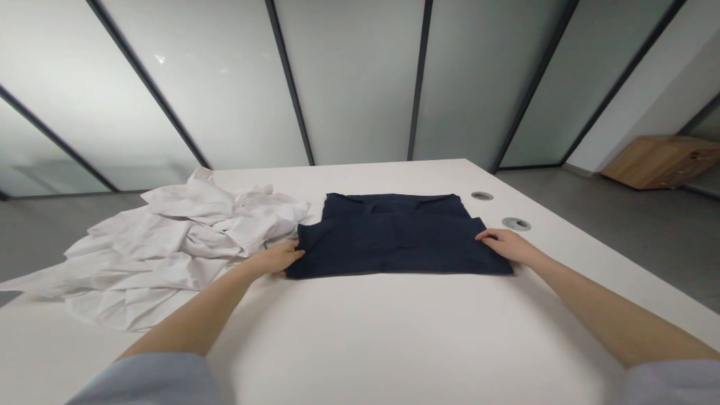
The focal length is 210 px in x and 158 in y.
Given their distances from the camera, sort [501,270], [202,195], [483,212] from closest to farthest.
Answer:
[501,270]
[202,195]
[483,212]

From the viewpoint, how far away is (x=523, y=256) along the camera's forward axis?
0.38m

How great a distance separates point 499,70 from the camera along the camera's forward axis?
1511mm

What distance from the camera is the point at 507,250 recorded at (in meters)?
0.40

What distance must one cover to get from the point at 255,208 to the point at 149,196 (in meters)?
0.23

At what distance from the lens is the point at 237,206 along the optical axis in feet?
1.68

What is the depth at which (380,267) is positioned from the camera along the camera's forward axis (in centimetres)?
42.8

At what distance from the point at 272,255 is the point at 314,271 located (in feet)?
0.34

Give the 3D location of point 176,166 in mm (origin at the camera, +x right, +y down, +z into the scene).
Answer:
(-1738, -457, 2105)

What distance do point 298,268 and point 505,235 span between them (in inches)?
17.13

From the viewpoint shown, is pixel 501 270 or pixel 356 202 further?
pixel 356 202

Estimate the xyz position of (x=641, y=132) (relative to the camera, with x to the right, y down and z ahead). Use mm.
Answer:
(2601, -854, 1822)

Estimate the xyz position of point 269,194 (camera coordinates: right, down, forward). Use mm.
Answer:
(-261, -31, 630)

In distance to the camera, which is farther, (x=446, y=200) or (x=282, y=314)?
(x=446, y=200)

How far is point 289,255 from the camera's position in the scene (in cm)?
40.6

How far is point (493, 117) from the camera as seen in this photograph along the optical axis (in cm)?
179.7

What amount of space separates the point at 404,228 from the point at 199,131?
7.787 ft

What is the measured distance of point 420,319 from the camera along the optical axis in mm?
328

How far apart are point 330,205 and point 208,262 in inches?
13.36

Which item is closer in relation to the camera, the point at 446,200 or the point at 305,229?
the point at 305,229

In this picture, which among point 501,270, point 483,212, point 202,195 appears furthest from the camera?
point 483,212

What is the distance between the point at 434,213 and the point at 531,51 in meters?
1.96

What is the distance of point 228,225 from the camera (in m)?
0.44
